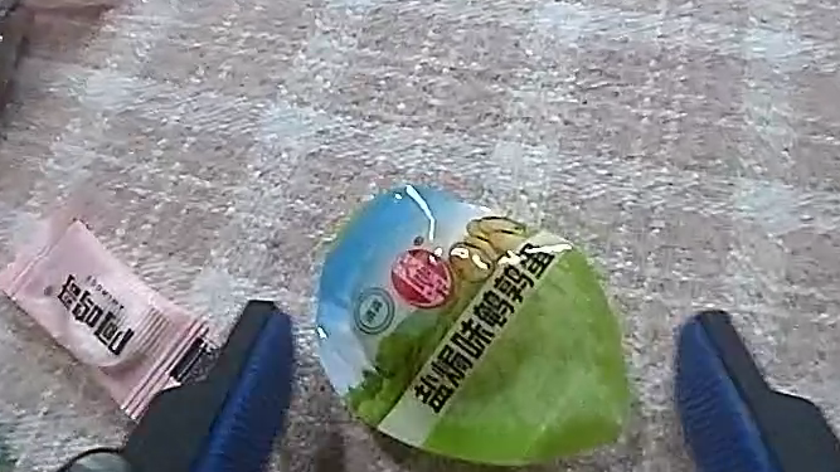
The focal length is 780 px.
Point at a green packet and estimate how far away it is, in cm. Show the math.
Location: (467, 336)
Edge pixels: (319, 276), (629, 396)
Apparent size = √((629 - 319)² + (396 - 276)²) = 332 px
Actual size ≈ 5.0 cm
Depth = focal length · actual size / apparent size = 780 · 5.0 / 332 = 11.7 cm
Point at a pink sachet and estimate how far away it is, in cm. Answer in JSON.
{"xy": [68, 285], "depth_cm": 13.0}
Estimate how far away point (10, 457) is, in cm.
11.4
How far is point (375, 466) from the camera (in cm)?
11.5
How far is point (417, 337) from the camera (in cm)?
10.9
